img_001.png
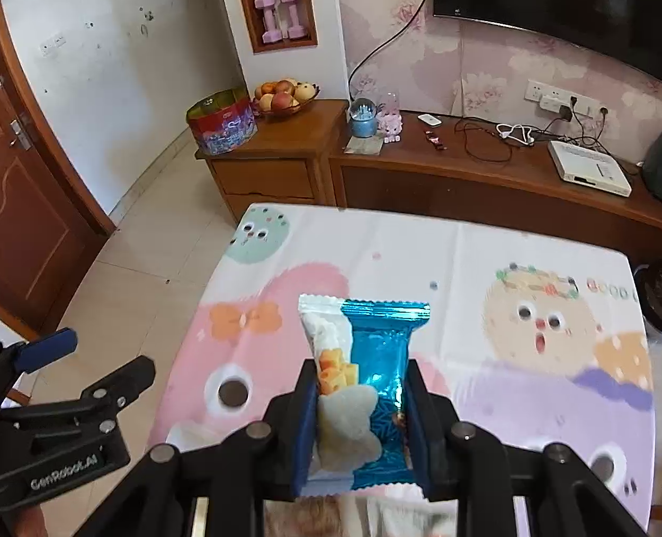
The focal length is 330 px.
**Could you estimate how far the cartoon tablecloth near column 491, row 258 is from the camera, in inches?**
16.2

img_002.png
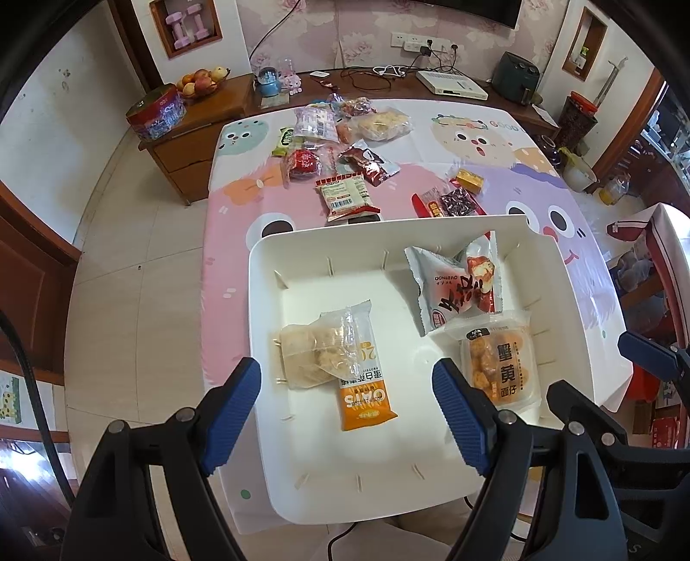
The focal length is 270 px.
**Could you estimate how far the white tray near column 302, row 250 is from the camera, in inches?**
9.7

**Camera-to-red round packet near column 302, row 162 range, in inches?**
13.1

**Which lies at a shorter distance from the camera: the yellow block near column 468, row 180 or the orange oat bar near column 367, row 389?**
orange oat bar

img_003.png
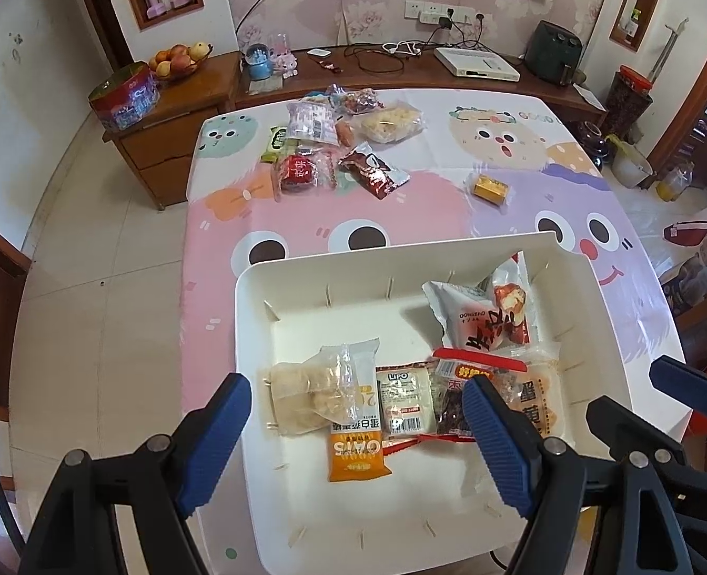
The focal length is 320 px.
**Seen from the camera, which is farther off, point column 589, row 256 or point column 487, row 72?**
point column 487, row 72

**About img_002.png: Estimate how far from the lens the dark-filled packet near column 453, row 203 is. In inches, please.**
12.4

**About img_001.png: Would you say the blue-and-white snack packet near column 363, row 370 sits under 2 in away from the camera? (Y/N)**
N

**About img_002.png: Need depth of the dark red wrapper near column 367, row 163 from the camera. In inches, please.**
13.6

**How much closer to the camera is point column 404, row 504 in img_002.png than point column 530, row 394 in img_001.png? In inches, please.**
5.8

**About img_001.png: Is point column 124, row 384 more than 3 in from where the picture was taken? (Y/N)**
Y

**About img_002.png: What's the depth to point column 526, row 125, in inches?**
39.1

